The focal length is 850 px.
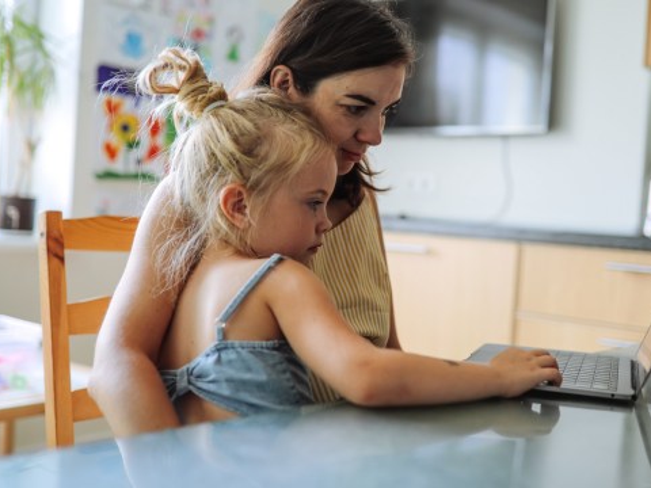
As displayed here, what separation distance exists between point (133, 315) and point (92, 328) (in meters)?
0.47

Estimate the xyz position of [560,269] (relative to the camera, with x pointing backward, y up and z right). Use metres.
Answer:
(-2.93, -0.09, 0.82)

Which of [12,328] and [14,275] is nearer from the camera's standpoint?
[12,328]

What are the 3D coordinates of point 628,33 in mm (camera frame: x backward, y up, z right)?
(-3306, 834, 1198)

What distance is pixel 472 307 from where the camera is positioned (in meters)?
3.15

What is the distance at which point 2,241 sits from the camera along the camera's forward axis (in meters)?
2.75

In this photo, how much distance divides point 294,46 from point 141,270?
429mm

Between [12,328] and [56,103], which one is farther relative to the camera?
[56,103]

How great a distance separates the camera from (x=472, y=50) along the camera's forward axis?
12.0 feet

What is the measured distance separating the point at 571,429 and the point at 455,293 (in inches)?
94.7

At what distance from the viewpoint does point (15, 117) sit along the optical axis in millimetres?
3064

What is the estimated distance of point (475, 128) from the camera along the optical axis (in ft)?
11.9

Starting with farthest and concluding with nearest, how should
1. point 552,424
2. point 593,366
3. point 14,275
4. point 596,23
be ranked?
point 596,23 > point 14,275 > point 593,366 > point 552,424

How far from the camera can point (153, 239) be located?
1.09 metres

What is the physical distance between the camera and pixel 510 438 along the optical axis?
0.74 m

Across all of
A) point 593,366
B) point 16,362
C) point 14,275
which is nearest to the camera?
point 593,366

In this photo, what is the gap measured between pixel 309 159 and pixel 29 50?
7.18 ft

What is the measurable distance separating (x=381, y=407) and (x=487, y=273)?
235cm

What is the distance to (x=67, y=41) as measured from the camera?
2986mm

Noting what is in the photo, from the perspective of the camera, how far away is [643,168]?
3.28m

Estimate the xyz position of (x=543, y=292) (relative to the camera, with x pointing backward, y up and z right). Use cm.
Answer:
(-297, -17, 77)

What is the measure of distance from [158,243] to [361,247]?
407mm

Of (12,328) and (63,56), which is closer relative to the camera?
(12,328)
